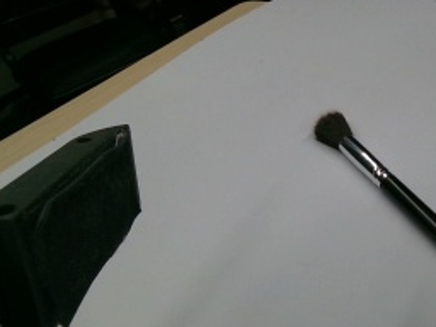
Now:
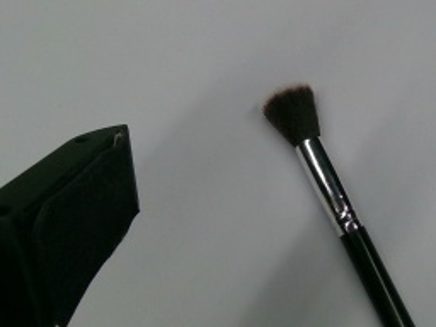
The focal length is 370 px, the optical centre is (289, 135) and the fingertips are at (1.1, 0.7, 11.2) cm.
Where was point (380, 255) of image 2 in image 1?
[414, 192]
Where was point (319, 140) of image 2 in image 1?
[352, 136]
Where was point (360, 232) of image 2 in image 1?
[391, 178]
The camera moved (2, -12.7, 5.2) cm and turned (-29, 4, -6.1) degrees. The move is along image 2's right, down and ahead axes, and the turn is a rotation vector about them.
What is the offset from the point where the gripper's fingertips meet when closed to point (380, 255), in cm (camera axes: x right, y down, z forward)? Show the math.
Same point in image 1: (414, 192)
Lens distortion: small
Corrected for the turn = (414, 192) rotated by (29, -4, 6.1) degrees = (394, 12)
Disparity in y = 12 - 255 = -243 px
Pixels from centre = 12 - 135 = -123 px
Depth = (focal length * move down - pixels from centre * move ahead) / disparity = (370 * (-12.7) - (-123) * 5.2) / (-243) = (-4699 - (-639.6)) / (-243) = -4059.4 / (-243) = 16.7 cm
Right of the camera = (x - centre x) * depth / focal length = (380 - 289) * 16.7 / 370 = 4.1 cm
Down from the camera = (y - centre y) * depth / focal length = (255 - 135) * 16.7 / 370 = 5.4 cm
From the fingertips = (right, down, depth) - fingertips = (4.1, 5.4, 16.7) - (1.1, 0.7, 11.2) = (3.0, 4.7, 5.5) cm
If I closed now, would that point be between the fingertips? no
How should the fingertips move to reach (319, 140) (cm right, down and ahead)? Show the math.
Same point in image 1: (352, 136)
Lens distortion: small
Corrected for the turn = (352, 136) rotated by (29, -4, 6.1) degrees = (342, -61)
Disparity in y = -61 - 140 = -201 px
Pixels from centre = -61 - 135 = -196 px
Depth = (focal length * move down - pixels from centre * move ahead) / disparity = (370 * (-12.7) - (-196) * 5.2) / (-201) = (-4699 - (-1019.2)) / (-201) = -3679.8 / (-201) = 18.3 cm
Right of the camera = (x - centre x) * depth / focal length = (319 - 289) * 18.3 / 370 = 1.5 cm
Down from the camera = (y - centre y) * depth / focal length = (140 - 135) * 18.3 / 370 = 0.2 cm
From the fingertips = (right, down, depth) - fingertips = (1.5, 0.2, 18.3) - (1.1, 0.7, 11.2) = (0.4, -0.5, 7.1) cm
If I closed now, would that point be between the fingertips? no
